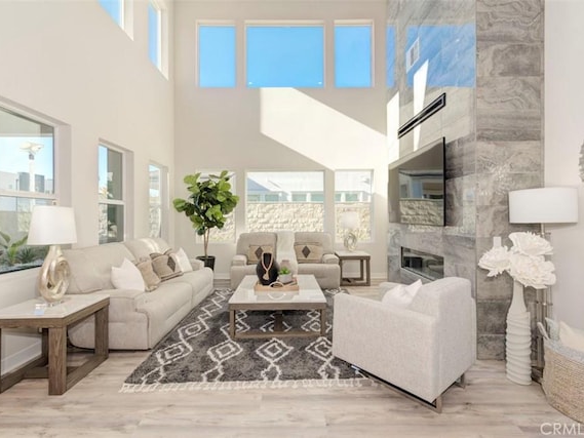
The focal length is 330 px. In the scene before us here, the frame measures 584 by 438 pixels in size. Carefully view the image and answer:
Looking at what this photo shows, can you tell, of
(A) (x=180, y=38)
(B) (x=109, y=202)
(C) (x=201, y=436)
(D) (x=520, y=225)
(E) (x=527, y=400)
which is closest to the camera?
(C) (x=201, y=436)

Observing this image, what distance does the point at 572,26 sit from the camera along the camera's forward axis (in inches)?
99.6

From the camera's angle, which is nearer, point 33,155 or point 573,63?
point 573,63

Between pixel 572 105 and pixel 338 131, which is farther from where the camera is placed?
pixel 338 131

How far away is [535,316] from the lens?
9.08ft

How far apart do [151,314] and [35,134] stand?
2.06 metres

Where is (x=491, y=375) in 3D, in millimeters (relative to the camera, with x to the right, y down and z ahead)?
(1527, 1205, 2506)

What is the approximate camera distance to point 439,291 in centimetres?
198

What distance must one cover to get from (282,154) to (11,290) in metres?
4.65

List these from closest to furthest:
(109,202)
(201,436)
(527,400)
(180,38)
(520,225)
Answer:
1. (201,436)
2. (527,400)
3. (520,225)
4. (109,202)
5. (180,38)

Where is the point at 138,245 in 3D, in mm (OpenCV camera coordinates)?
(-2005, 347, 4229)

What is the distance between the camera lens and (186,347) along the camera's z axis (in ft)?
9.83

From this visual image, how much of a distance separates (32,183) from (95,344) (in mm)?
1633

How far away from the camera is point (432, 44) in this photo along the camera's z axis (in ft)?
11.7

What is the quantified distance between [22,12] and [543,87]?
4.49m

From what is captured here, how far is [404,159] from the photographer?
14.0 ft

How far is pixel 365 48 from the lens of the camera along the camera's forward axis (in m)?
6.44

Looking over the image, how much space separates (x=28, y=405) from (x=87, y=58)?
3.45 meters

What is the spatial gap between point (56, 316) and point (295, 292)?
205 cm

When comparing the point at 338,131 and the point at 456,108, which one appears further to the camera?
the point at 338,131

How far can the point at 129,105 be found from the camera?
15.3 feet

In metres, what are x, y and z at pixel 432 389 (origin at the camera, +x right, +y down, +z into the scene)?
(0.82, 0.99, 1.90)

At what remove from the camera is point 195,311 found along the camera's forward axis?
4057mm
